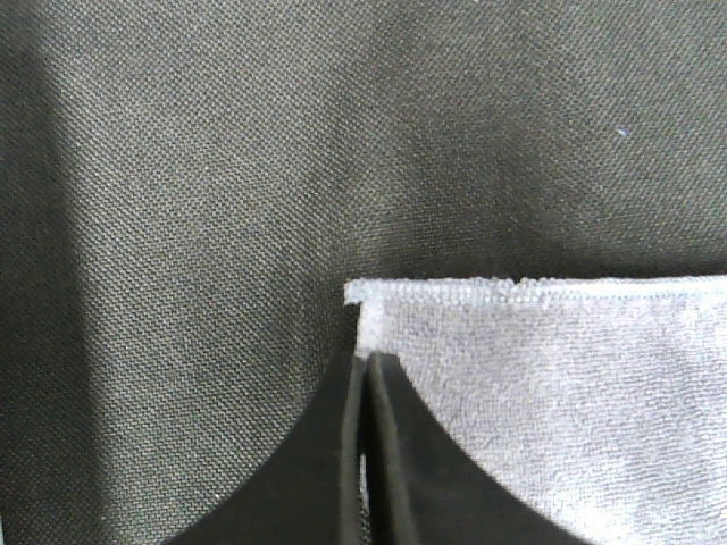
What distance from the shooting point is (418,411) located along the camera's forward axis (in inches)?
3.62

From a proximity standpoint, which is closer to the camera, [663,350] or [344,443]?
[344,443]

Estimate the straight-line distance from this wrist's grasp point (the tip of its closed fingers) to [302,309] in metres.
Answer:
0.073

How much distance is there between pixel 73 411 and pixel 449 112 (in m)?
0.164

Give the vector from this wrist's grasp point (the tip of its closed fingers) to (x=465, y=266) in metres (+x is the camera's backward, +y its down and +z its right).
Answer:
(-0.069, -0.025, 0.035)

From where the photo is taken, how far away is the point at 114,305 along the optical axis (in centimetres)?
19.4

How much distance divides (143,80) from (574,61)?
148mm

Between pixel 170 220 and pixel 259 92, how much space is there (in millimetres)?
54

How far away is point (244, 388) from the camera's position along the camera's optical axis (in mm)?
191

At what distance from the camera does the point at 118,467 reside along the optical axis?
0.189m

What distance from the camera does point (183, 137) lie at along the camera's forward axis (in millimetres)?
194

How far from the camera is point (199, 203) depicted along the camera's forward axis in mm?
193

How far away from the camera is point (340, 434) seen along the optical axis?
0.278 ft

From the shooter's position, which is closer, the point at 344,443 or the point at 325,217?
the point at 344,443

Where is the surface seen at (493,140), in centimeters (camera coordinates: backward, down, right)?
(-19.2, -3.7, 4.5)

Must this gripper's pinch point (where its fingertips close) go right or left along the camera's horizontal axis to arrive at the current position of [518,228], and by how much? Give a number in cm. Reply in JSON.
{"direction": "right", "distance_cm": 5.3}

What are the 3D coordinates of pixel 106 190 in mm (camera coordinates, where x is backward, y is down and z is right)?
(-196, -20, -88)

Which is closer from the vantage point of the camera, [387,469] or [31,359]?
[387,469]

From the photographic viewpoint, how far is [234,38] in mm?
196

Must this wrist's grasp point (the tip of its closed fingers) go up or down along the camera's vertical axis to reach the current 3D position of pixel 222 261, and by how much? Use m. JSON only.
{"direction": "up", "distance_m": 0.027}

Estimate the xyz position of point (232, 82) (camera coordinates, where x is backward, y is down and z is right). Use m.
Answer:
(-0.195, -0.057, -0.045)

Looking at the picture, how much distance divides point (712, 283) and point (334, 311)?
120 millimetres

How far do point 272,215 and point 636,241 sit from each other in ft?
0.404

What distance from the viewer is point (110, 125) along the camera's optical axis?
0.644 ft

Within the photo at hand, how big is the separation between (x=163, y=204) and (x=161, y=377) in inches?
2.31
